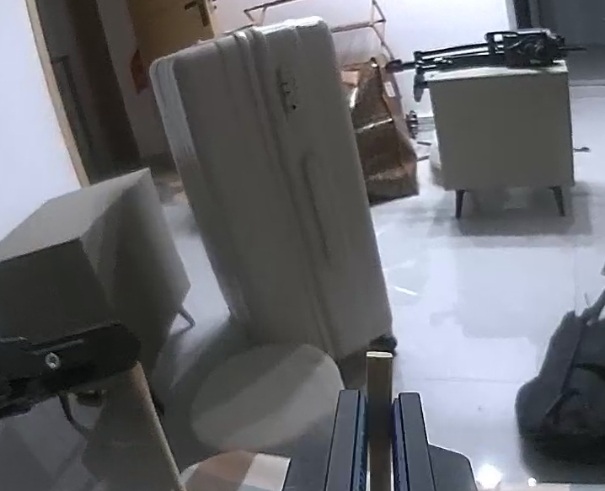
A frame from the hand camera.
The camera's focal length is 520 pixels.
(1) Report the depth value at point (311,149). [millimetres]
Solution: 905
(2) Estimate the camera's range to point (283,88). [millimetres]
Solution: 852
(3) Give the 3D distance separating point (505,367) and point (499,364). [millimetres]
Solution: 20
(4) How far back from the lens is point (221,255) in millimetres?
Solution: 1135
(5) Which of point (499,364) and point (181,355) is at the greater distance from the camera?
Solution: point (181,355)
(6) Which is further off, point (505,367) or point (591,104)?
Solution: point (591,104)
